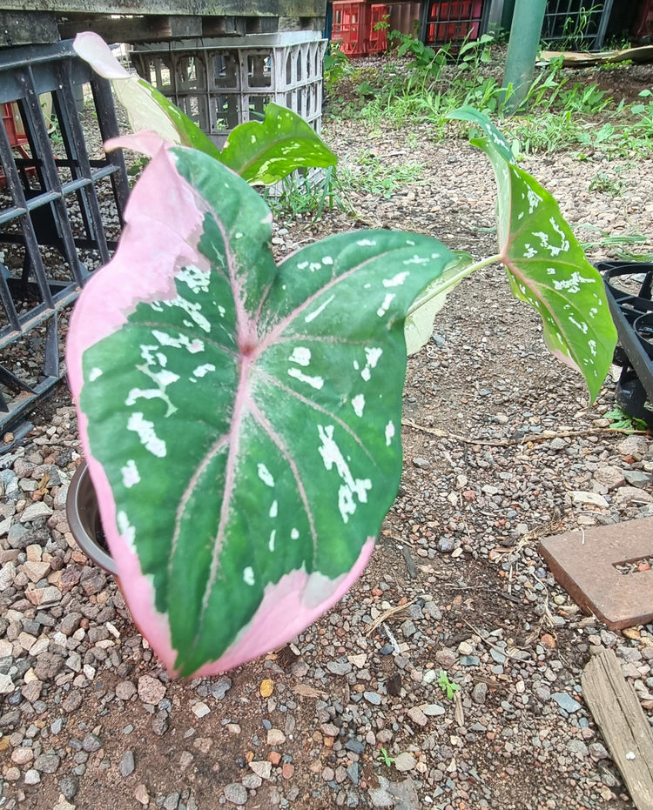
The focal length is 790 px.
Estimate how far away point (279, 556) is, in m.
0.345
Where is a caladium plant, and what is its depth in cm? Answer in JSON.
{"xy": [272, 393], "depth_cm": 38.5}
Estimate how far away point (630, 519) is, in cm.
80.2
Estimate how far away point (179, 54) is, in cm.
146.1
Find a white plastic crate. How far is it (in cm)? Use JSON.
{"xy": [238, 76], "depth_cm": 145.8}
